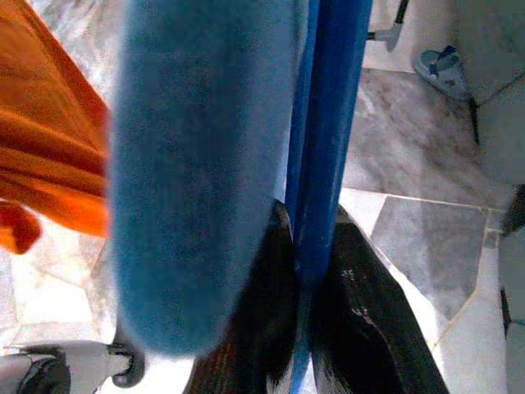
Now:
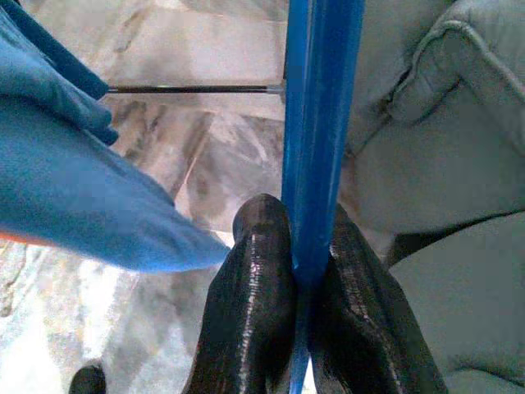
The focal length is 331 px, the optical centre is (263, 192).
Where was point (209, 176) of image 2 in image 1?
hidden
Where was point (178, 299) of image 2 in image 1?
hidden
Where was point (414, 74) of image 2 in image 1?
out of view
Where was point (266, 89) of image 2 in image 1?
[374, 35]
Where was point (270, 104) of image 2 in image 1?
[375, 52]
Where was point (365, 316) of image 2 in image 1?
on the gripper
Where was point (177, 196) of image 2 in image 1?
hidden
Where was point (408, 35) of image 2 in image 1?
out of view
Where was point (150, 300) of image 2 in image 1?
hidden
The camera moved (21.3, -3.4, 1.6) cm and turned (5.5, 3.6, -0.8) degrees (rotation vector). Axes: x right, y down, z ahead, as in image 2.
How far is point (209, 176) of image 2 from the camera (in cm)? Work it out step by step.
Same point in image 1: hidden, so can't triangulate
Estimated depth ≈ 80.7 cm
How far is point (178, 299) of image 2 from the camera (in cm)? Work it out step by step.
Same point in image 1: hidden, so can't triangulate
Estimated depth ≈ 68.3 cm
